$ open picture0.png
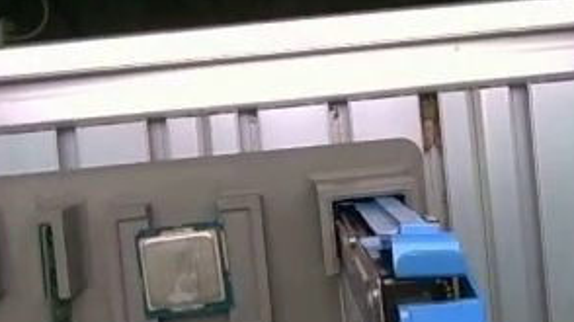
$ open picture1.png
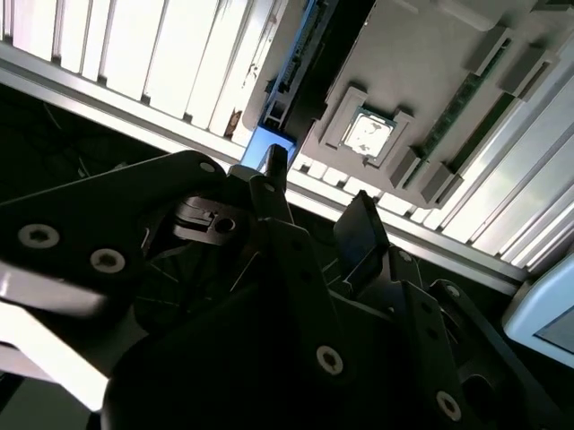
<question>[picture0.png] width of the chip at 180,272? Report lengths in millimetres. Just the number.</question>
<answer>34</answer>
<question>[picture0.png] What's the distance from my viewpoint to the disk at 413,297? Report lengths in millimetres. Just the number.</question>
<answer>184</answer>
